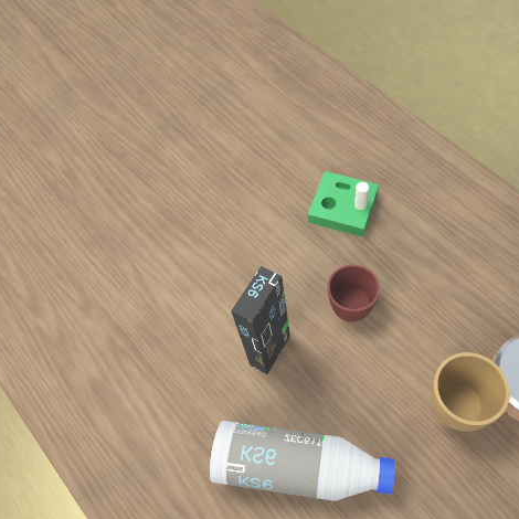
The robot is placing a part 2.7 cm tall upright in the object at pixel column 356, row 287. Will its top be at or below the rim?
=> yes
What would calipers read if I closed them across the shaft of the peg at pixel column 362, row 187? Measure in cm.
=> roughly 1.4 cm
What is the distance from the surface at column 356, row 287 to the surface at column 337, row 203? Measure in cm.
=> roughly 10.5 cm
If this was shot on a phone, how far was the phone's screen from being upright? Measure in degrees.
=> roughly 60 deg
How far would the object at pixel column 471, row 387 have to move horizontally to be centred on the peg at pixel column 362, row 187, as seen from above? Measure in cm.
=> roughly 24.7 cm
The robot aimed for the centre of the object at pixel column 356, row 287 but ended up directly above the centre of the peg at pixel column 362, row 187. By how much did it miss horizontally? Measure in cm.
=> roughly 12.0 cm
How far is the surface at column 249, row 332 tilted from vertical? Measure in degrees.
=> roughly 0 deg
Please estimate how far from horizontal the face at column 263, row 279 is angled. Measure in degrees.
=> roughly 0 deg
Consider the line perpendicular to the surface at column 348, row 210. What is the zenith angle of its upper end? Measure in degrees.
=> roughly 1 deg
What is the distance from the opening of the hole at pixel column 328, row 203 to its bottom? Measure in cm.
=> roughly 1.5 cm
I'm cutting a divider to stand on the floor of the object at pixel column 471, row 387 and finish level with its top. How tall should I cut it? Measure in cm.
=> roughly 5.5 cm
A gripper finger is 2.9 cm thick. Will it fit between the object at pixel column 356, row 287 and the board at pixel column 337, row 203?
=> yes
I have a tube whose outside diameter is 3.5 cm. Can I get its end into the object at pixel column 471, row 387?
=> yes
